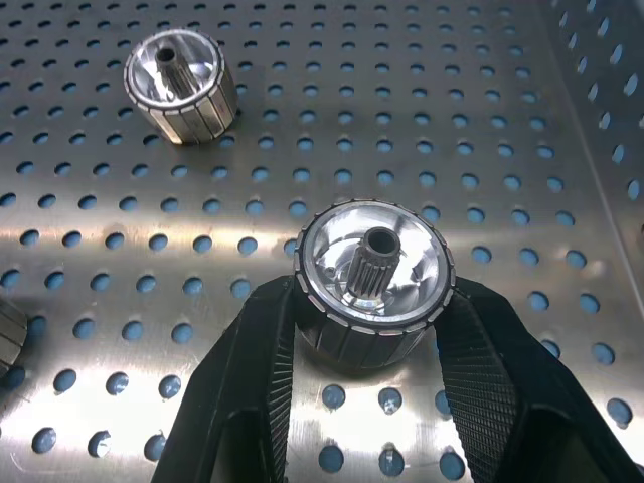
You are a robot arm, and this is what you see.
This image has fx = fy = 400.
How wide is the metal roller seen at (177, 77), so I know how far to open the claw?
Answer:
3.4cm
